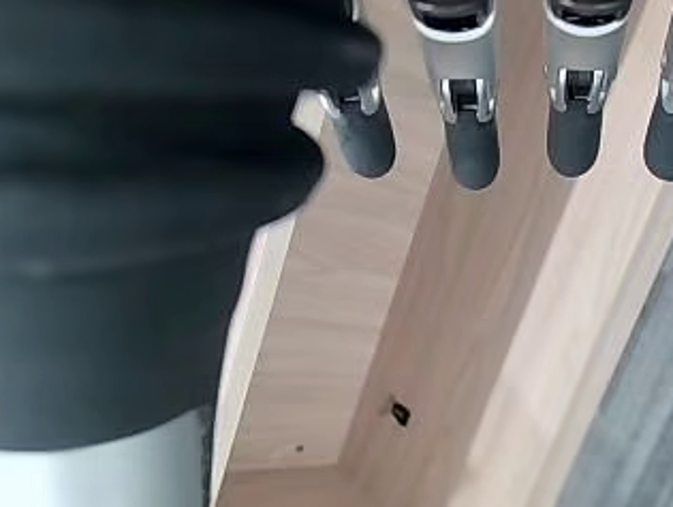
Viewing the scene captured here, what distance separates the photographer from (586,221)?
28.49 inches

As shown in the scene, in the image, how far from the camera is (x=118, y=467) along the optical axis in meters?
0.053

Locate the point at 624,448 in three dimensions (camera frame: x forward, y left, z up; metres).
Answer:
(0.701, -0.322, -0.217)

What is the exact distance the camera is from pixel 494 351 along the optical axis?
0.791 metres

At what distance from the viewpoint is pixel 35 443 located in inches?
1.97

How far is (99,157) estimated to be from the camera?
0.151 ft

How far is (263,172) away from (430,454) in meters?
0.843

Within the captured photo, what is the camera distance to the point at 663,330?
69.0 cm

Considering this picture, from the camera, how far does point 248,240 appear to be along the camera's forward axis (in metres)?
0.060

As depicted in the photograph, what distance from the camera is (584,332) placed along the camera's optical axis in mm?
702

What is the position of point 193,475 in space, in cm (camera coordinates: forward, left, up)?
(6.0, 1.2, -2.0)

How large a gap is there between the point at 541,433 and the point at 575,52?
26.00 inches

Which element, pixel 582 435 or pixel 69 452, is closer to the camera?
pixel 69 452

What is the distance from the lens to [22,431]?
50 millimetres

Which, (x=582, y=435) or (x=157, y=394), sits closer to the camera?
(x=157, y=394)

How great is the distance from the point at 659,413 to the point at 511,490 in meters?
0.192

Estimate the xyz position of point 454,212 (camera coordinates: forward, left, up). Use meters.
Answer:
(0.876, -0.154, 0.054)

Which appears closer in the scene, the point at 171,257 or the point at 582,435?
the point at 171,257

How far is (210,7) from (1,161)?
16 millimetres
